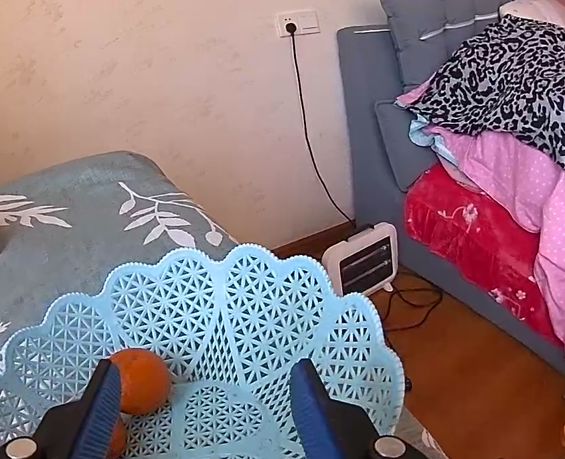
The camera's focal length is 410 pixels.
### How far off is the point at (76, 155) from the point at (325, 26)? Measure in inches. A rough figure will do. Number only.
40

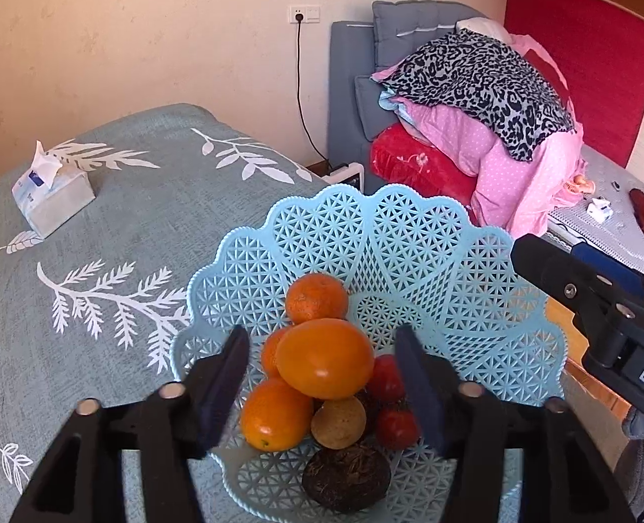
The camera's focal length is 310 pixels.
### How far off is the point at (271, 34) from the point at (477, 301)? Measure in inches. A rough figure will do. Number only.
53

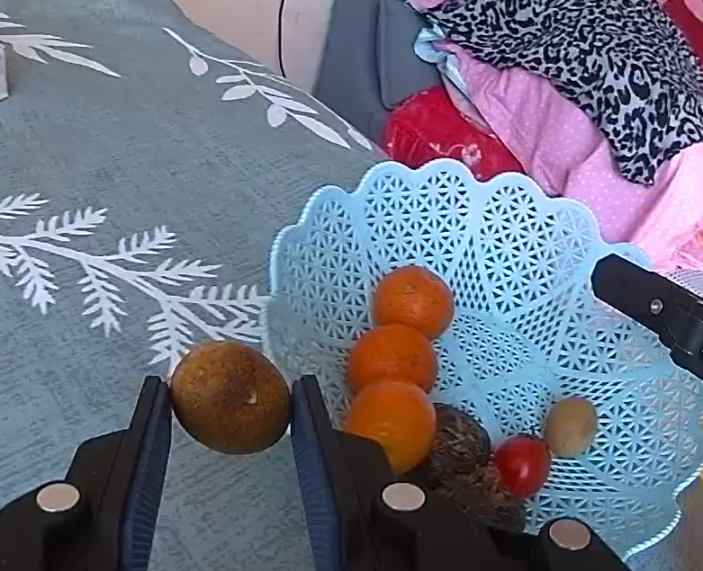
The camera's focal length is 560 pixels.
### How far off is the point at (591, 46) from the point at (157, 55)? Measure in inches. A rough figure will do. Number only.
44

